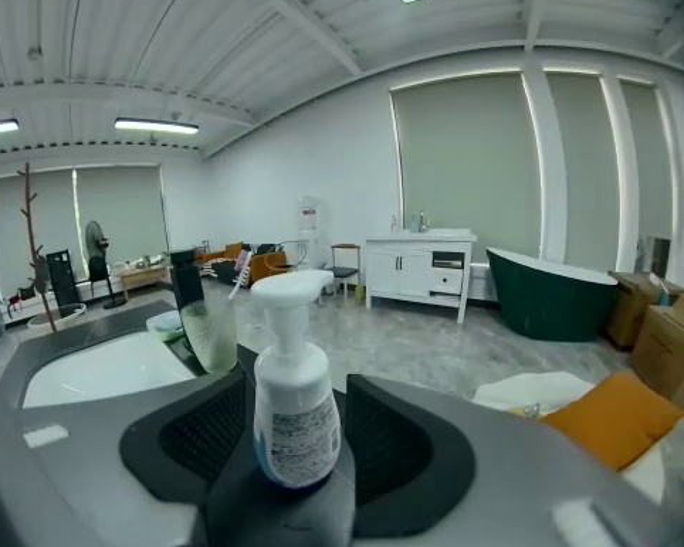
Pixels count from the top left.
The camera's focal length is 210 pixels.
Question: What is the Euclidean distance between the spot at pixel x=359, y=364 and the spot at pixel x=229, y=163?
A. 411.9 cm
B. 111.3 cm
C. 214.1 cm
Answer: A

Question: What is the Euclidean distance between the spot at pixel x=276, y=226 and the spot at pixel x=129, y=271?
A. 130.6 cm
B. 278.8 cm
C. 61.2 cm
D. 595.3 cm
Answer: B

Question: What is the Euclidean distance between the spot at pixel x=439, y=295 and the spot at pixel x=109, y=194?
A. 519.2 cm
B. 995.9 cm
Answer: A

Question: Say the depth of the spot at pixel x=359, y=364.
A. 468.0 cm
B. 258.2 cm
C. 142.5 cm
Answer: C

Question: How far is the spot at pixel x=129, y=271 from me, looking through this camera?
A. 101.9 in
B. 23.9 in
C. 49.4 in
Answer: A

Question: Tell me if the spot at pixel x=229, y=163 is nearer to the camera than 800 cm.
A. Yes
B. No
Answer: A

